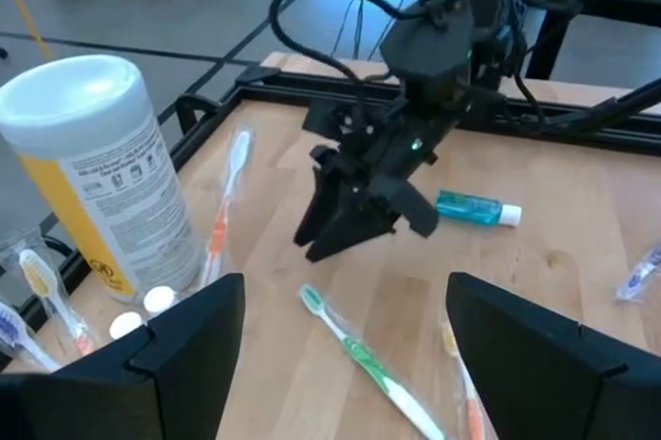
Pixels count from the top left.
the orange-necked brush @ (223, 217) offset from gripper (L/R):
7.9 cm left
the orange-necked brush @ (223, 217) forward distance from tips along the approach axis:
22.6 cm
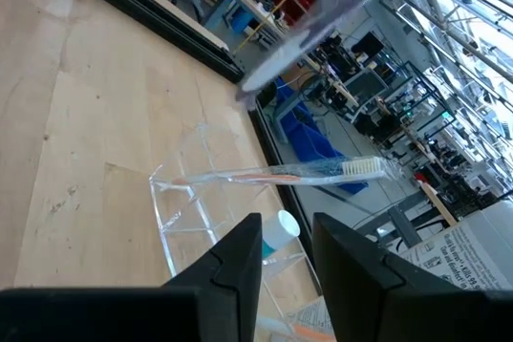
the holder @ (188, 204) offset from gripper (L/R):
7.8 cm left
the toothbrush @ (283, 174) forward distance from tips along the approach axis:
15.1 cm
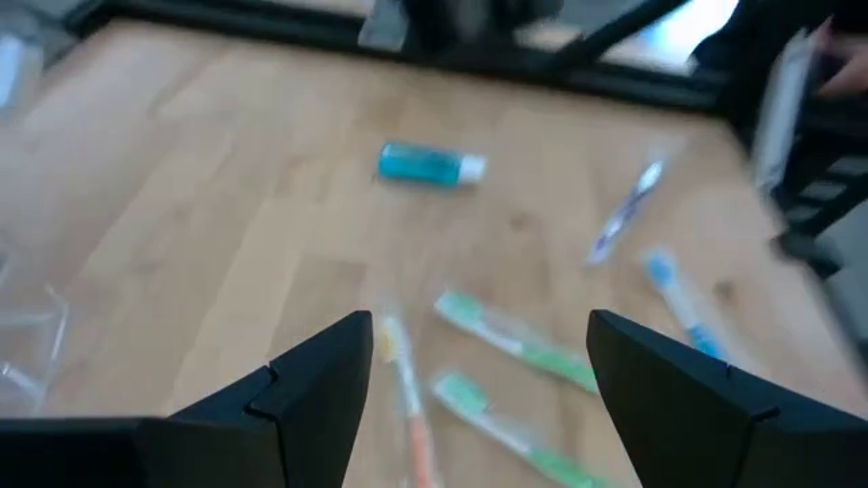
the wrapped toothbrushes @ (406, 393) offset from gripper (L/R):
3.0 cm left
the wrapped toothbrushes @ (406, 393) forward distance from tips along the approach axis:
12.4 cm
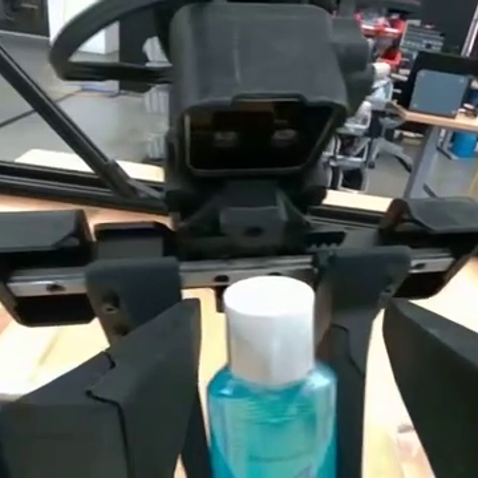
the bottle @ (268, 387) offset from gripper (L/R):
0.6 cm left
